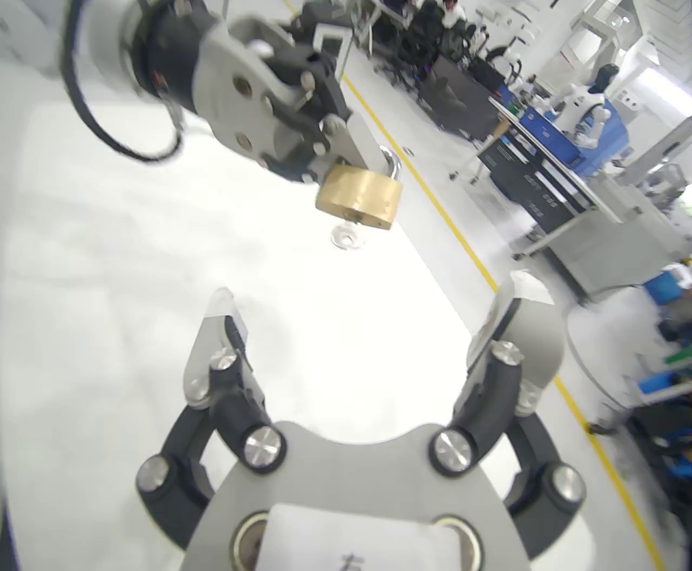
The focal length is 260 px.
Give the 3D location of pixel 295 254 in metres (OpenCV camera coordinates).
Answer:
(-0.079, -0.030, 0.407)

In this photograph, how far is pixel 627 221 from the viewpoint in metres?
2.135

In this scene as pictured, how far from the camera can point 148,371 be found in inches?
9.94

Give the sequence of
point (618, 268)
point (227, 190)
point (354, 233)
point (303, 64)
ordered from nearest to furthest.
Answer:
point (303, 64) < point (227, 190) < point (354, 233) < point (618, 268)

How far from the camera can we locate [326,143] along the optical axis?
0.167m

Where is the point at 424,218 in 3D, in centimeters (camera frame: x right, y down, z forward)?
(62.7, -44.8, 208.9)

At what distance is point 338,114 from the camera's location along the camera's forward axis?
6.06 inches

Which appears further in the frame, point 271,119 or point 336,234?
point 336,234

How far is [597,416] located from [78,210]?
260.1 cm

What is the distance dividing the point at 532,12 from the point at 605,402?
6595mm

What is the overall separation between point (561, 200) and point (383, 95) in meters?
2.827

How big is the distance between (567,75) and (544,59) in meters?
0.571

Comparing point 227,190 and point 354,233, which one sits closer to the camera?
point 227,190

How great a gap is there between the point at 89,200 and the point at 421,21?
18.975 feet

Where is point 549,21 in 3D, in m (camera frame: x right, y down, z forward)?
(3.817, -4.771, 4.320)

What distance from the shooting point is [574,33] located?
4402 mm

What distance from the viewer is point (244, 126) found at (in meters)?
0.169

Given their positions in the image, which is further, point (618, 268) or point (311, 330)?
point (618, 268)

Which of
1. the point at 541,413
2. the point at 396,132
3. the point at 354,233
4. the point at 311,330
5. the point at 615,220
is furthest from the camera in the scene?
the point at 396,132

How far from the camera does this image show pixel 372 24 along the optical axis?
443.3 centimetres

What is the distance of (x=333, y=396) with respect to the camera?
314 mm

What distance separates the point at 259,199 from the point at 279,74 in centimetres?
30.9

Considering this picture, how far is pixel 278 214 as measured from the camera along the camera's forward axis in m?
0.437
